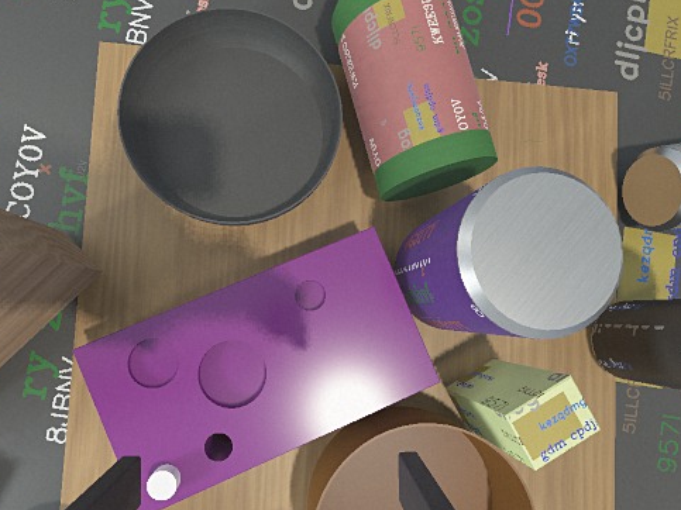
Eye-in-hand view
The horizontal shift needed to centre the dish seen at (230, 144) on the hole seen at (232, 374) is 148 mm.
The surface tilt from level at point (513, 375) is 90°.
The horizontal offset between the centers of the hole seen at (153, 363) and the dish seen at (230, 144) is 147 mm.
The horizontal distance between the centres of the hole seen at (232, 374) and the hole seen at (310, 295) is 61 mm.
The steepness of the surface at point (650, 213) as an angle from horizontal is 90°.
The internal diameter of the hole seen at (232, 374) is 37 mm.
